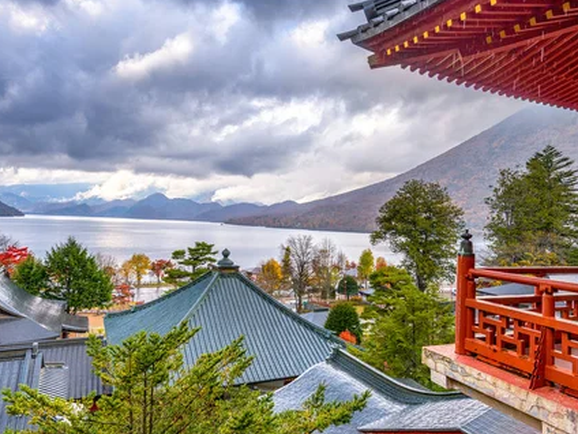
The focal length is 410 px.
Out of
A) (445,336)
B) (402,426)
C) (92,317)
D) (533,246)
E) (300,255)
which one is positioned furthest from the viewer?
(300,255)

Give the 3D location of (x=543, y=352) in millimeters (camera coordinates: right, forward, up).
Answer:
(1442, 2381, -767)

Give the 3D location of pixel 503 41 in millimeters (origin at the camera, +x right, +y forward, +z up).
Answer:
(1552, 2935, 1271)

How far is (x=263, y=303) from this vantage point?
9399mm

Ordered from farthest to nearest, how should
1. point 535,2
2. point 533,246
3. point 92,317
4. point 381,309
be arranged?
1. point 92,317
2. point 533,246
3. point 381,309
4. point 535,2

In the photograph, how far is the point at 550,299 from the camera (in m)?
2.35

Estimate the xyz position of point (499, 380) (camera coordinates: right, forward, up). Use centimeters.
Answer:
(128, 255, -99)

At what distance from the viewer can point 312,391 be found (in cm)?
690

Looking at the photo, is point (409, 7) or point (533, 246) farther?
point (533, 246)

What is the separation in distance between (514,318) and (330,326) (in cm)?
1909

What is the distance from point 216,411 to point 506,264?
946 inches

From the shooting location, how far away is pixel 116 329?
10.3 m

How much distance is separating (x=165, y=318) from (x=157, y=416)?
606cm

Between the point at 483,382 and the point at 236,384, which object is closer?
the point at 483,382

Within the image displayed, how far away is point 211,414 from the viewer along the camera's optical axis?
374 cm

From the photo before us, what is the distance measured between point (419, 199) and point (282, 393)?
1835 centimetres

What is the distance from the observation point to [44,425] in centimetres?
310

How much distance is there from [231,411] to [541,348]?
248cm

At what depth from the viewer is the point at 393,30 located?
9.99 feet

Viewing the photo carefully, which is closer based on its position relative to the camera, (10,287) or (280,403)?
(280,403)

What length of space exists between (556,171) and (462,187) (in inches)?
2023

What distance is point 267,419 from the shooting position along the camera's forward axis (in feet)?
10.4

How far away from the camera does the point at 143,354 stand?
2.86 metres
